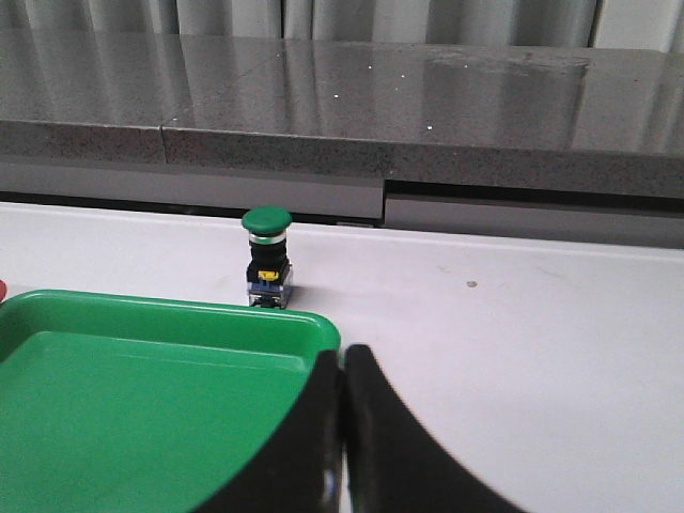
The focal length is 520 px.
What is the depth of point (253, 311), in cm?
37.9
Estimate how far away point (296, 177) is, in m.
0.540
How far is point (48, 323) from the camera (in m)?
0.395
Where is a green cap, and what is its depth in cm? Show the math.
Location: (264, 219)
Edges: (242, 220), (291, 220)
Size in pixels = 291 - 242 = 49 px
Real size ≈ 3.7 cm
Depth = focal length × real size / size in pixels = 520 × 3.7 / 49 = 39.3 cm
